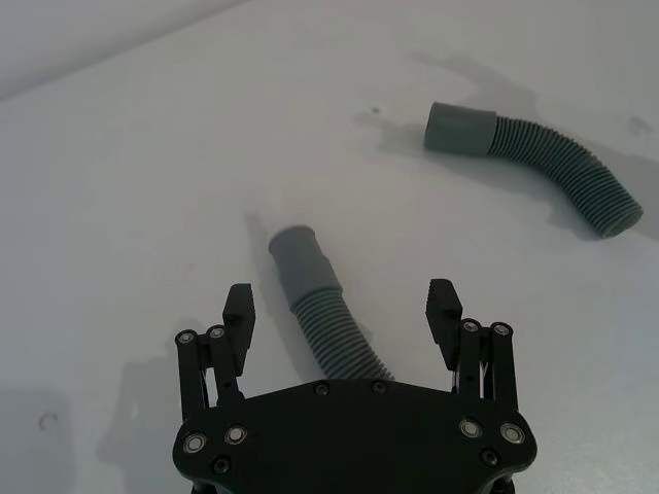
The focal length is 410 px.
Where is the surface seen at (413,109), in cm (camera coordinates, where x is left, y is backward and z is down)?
(-5.6, -26.7, -9.2)

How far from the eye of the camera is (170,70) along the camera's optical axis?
256mm

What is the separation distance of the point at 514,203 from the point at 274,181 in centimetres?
14.2

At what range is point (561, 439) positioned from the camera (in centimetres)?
17.7

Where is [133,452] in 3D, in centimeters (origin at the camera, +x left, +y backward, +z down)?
(8.0, -16.4, 8.3)

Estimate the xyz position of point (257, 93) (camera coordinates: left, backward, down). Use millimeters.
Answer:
(44, -253, -97)

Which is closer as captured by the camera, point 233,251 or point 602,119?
point 233,251

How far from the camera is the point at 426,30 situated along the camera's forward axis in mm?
317

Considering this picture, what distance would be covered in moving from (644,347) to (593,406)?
4.6cm

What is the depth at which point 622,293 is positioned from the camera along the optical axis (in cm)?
21.8

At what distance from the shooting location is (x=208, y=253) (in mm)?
202

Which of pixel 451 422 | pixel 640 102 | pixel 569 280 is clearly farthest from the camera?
pixel 640 102

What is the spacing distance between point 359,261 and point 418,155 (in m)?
0.086

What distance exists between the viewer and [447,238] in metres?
0.219

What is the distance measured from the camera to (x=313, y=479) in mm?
80

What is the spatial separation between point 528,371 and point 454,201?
3.86 inches

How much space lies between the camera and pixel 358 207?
220mm

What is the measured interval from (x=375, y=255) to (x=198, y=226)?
9.2 cm

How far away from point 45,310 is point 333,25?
26.5cm

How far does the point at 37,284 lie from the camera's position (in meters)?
0.189

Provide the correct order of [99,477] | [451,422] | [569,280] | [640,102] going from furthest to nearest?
[640,102] > [569,280] > [99,477] > [451,422]

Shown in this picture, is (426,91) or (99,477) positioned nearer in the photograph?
(99,477)

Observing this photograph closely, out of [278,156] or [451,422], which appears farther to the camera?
[278,156]
